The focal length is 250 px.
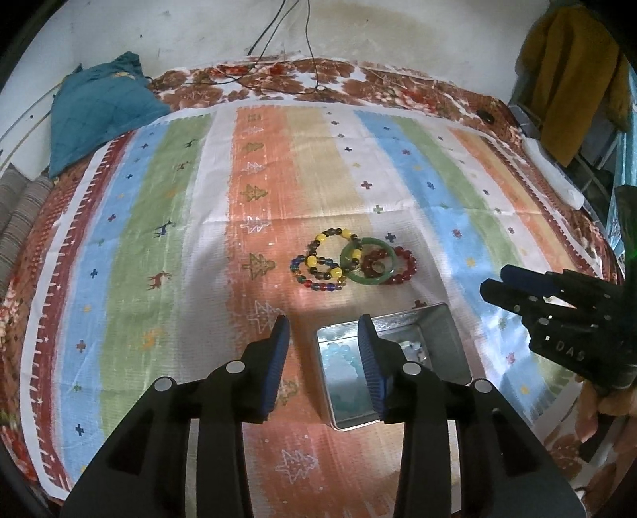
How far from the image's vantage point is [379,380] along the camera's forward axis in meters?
0.077

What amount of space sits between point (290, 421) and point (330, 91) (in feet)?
2.690

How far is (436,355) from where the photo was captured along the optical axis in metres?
0.238

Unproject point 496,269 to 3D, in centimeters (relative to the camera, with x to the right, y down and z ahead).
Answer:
(30.7, 1.2, 35.6)

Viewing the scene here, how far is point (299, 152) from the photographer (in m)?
0.435

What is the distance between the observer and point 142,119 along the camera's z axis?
1.452 feet

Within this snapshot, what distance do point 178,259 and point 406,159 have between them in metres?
0.475

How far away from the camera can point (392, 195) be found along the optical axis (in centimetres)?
40.3

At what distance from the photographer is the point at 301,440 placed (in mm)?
193

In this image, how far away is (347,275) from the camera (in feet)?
1.017

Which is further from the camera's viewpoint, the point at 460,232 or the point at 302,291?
the point at 460,232

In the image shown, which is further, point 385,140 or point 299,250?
point 385,140

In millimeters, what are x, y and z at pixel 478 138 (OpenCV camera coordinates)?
(574, -458, 686)

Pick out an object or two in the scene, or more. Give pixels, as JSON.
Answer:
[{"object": "bracelets", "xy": [354, 263]}]

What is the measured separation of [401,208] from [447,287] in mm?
152

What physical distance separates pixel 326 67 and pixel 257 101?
0.350 m

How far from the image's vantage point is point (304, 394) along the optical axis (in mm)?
223
